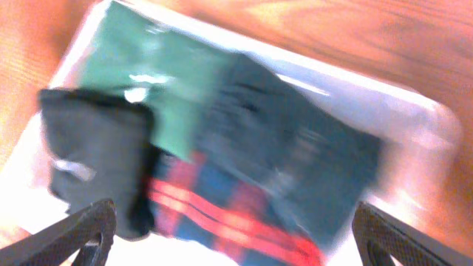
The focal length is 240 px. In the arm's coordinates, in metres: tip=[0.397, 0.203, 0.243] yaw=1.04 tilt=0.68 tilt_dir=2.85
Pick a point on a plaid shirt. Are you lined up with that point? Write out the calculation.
Plaid shirt: at (212, 210)
Where the gripper would land if lowered straight down: (263, 200)
Gap right in the image ~ -0.054 m
Gap up in the image ~ -0.011 m
Image right, in the arm's axes = (cos(yaw), sin(yaw)) = (cos(1.04), sin(1.04)) = (0.506, 0.862)
Image up, in the arm's axes = (-sin(yaw), cos(yaw)) = (-0.862, 0.506)
Move = gap right * image right + gap up * image up = -0.054 * (0.506, 0.862) + (-0.011) * (-0.862, 0.506) = (-0.018, -0.052) m
New position = tip + move = (0.397, 0.203) + (-0.018, -0.052) = (0.379, 0.151) m
Distance to move = sqrt((-0.018)**2 + (-0.052)**2) = 0.055 m
Lined up (within 0.02 m)? 0.055 >= 0.02, so no
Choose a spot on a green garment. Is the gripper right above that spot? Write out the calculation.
Green garment: at (145, 58)
Where the gripper would land if lowered straight down: (263, 200)
Gap right in the image ~ -0.116 m
Gap up in the image ~ 0.144 m
Image right, in the arm's axes = (cos(yaw), sin(yaw)) = (cos(1.04), sin(1.04)) = (0.506, 0.862)
Image up, in the arm's axes = (-sin(yaw), cos(yaw)) = (-0.862, 0.506)
Move = gap right * image right + gap up * image up = -0.116 * (0.506, 0.862) + 0.144 * (-0.862, 0.506) = (-0.183, -0.027) m
New position = tip + move = (0.397, 0.203) + (-0.183, -0.027) = (0.214, 0.176) m
Distance to move = sqrt((-0.183)**2 + (-0.027)**2) = 0.185 m
Lined up (within 0.02 m)? 0.185 >= 0.02, so no
